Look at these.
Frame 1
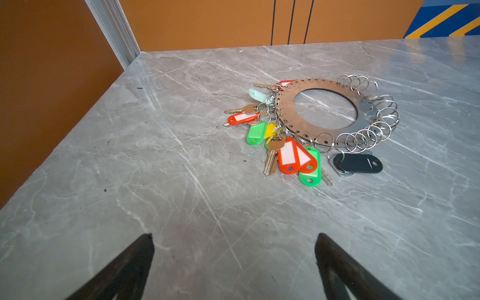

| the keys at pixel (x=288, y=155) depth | 192 millimetres |
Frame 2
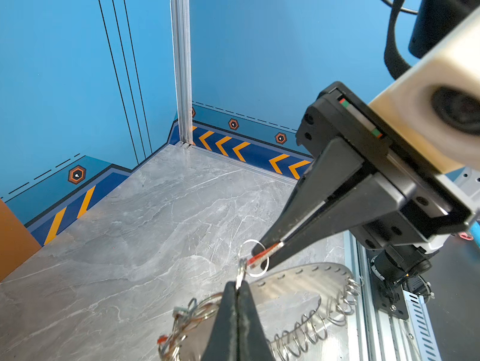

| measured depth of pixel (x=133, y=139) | 647 millimetres |
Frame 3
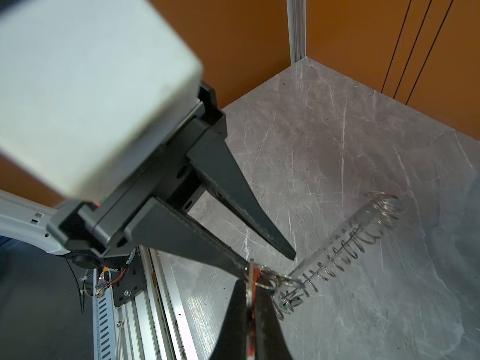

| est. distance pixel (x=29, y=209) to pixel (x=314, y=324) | 491 millimetres |
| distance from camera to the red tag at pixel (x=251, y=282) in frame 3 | 88 millimetres |
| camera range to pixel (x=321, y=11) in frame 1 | 338 millimetres |
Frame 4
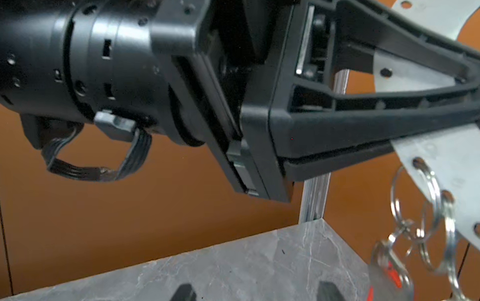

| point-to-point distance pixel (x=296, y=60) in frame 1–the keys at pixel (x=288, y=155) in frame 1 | 234 millimetres |
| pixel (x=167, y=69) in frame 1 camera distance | 357 millimetres |
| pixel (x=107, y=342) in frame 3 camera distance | 421 millimetres |
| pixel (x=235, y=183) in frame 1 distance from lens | 184 millimetres |
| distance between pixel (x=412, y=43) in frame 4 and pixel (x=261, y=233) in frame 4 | 750 millimetres |
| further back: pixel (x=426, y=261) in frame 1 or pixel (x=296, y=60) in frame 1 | Pixel (x=296, y=60) in frame 1 |
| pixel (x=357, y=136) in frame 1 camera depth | 211 millimetres |
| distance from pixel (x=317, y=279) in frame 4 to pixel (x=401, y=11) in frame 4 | 631 millimetres |
